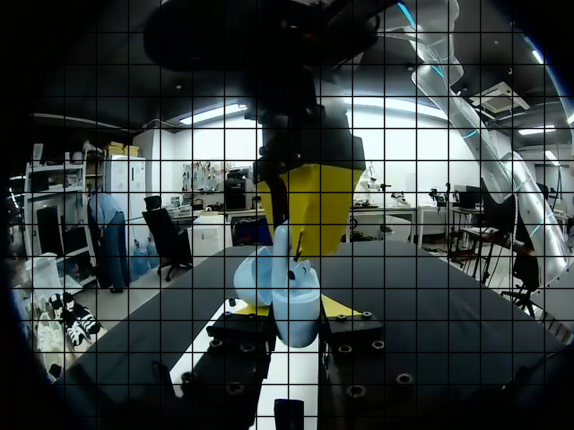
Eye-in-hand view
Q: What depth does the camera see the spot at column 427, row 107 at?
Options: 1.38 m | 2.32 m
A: 2.32 m
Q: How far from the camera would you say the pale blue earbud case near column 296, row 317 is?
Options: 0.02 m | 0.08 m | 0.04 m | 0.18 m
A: 0.08 m
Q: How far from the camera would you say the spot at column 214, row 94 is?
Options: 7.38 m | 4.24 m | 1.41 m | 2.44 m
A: 2.44 m
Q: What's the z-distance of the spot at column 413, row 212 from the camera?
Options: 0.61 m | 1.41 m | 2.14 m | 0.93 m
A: 2.14 m
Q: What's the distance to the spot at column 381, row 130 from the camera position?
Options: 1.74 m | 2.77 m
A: 2.77 m
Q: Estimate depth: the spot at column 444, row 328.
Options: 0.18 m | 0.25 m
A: 0.18 m
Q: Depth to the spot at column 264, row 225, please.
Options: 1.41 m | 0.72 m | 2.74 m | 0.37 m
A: 2.74 m
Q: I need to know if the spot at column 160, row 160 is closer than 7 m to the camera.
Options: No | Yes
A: Yes
